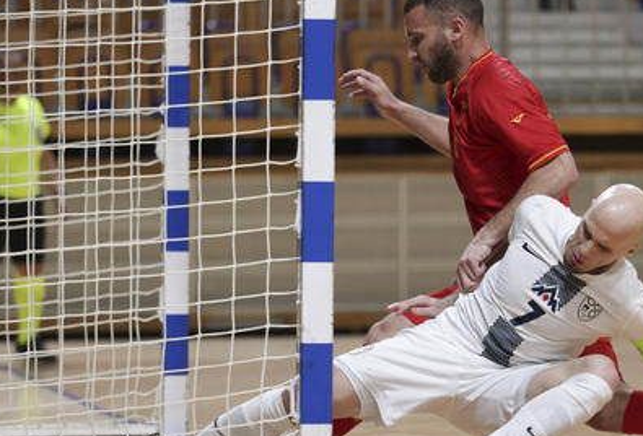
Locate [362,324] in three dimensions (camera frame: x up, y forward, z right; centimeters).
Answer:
(-92, 2409, 35)

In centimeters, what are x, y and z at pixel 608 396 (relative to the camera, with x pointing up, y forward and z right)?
(-55, 862, 89)

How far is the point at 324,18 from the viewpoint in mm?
8385

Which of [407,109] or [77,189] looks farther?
[77,189]

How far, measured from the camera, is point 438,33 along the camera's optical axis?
9678 mm

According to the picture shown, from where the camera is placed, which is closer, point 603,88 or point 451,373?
point 451,373

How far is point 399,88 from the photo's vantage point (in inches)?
927

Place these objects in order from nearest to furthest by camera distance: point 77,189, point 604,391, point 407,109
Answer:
point 604,391, point 407,109, point 77,189

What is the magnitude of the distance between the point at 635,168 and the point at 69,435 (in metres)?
12.6

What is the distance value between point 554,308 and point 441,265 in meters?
15.3

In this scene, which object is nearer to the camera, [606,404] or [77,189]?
[606,404]

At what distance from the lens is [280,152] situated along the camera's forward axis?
23912 millimetres

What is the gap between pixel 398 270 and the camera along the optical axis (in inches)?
946

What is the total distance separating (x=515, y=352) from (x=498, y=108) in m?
0.89

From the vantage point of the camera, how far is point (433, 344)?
8.98 meters

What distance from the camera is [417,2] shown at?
9.73 meters

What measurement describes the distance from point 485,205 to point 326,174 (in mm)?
1630

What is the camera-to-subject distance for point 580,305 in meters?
8.67

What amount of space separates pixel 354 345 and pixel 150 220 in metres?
2.33

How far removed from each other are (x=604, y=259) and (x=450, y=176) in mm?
15705

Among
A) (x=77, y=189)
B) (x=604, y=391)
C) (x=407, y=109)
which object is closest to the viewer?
(x=604, y=391)

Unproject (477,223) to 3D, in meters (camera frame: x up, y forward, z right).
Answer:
(-0.02, 10.07, 0.57)

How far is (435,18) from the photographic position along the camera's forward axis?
381 inches
